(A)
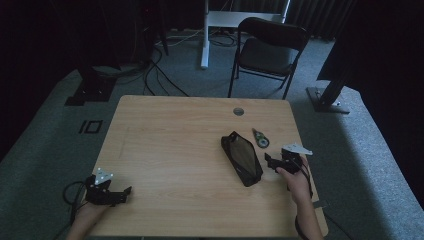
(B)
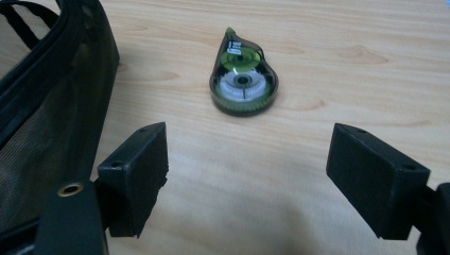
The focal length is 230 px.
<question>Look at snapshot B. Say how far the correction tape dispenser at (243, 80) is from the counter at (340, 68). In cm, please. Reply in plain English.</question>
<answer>roughly 8.5 cm</answer>
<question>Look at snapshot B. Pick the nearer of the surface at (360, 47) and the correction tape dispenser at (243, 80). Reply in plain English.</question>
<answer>Going with the correction tape dispenser at (243, 80).</answer>
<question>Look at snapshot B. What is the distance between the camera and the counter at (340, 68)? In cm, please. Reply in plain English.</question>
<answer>I'd estimate 18.7 cm.</answer>
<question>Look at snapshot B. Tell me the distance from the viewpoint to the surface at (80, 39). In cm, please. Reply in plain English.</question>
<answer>10.0 cm or so.</answer>
